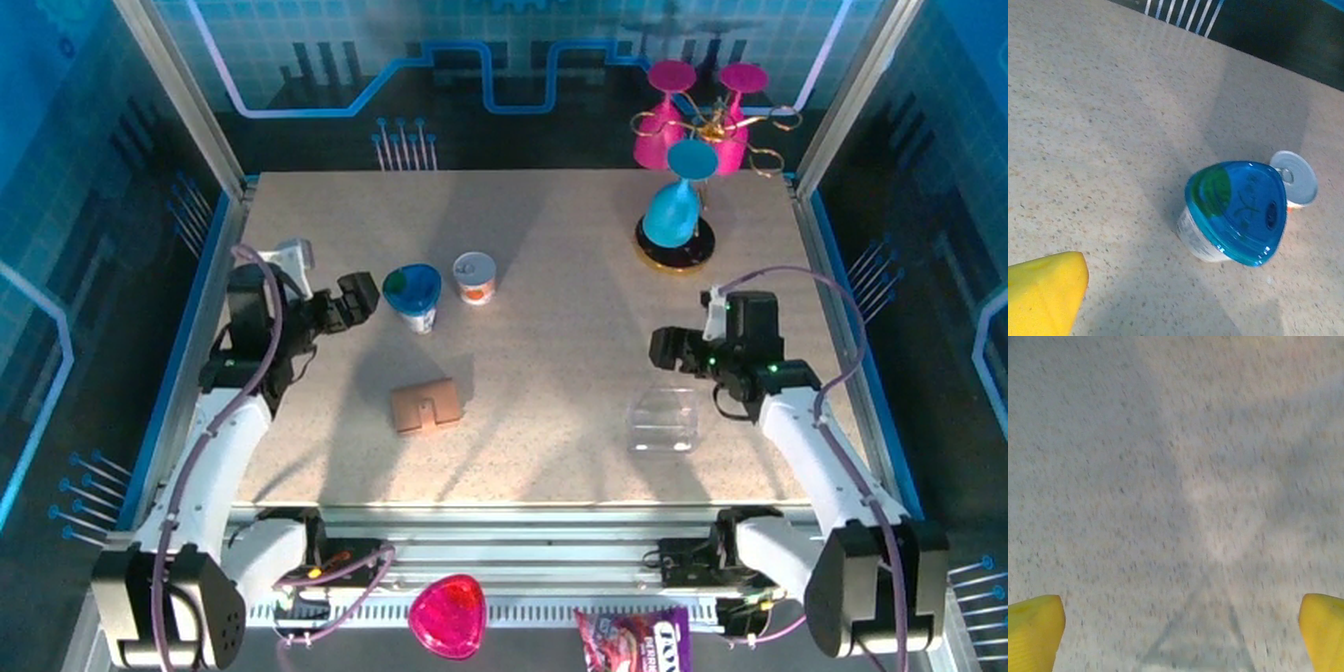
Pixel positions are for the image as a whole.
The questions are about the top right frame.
### Measured only along the gripper's pointing direction, how far away from the fingertips is the small can seen at (1296, 179)?
23.4 cm

### How far does the blue-lidded cup seen at (1235, 213) sit from the gripper fingertips?
13.6 cm

### Which way should the end effector shift to line up with the small can seen at (1296, 179), left or right?
right

